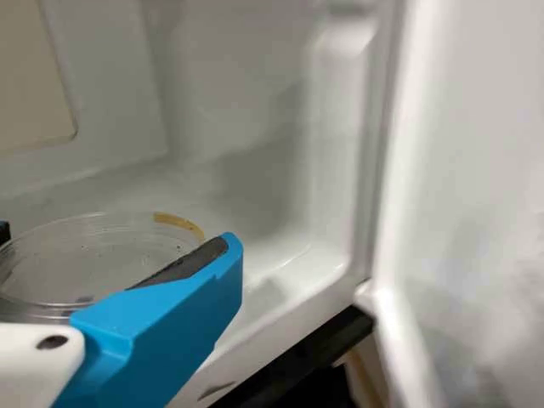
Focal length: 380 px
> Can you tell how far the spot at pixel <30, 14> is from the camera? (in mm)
That's 317 mm.
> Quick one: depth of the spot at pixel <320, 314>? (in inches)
9.9 in.
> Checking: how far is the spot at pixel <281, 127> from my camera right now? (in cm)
The camera is 28.5 cm from the spot at pixel <281, 127>.
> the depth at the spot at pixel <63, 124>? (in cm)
Approximately 36.1 cm.
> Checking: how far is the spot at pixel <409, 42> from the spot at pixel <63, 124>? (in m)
I'd say 0.315 m.
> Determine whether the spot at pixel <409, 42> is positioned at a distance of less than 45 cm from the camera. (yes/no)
Yes.
